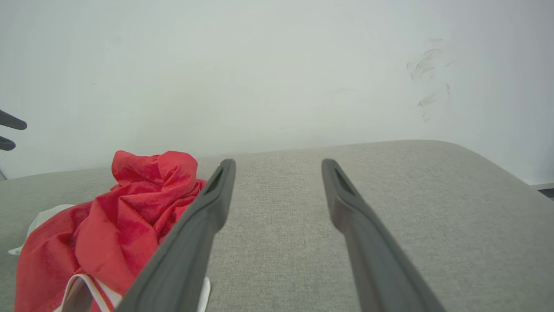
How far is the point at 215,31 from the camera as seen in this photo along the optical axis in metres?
0.496

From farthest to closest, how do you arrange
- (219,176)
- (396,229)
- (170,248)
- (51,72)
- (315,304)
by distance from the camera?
(51,72)
(396,229)
(315,304)
(219,176)
(170,248)

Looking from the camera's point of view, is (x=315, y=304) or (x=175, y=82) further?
(x=175, y=82)

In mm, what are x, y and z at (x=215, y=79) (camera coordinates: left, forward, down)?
(157, 545, -195)

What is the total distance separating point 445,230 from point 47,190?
0.641 m

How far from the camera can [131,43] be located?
51.1 cm

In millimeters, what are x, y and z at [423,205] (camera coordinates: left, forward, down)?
(-178, 263, 60)

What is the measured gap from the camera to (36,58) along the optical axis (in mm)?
530

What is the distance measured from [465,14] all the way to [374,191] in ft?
1.640

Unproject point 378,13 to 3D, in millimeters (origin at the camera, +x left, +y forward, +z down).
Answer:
(-224, 470, -316)

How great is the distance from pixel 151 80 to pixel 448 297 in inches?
26.66

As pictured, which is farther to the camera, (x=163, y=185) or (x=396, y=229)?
(x=163, y=185)

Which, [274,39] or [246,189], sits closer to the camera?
[246,189]

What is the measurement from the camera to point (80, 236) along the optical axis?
0.194m

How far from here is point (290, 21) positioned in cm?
48.2

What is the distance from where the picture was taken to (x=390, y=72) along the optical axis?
52.6 centimetres

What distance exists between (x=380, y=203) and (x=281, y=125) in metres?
0.377

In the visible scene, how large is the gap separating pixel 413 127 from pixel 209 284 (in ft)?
2.019

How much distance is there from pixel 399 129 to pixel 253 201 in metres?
0.493

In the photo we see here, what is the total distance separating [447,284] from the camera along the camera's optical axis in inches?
7.11

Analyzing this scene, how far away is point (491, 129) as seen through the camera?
584 mm

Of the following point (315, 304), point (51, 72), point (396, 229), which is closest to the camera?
point (315, 304)

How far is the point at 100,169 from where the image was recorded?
464 mm
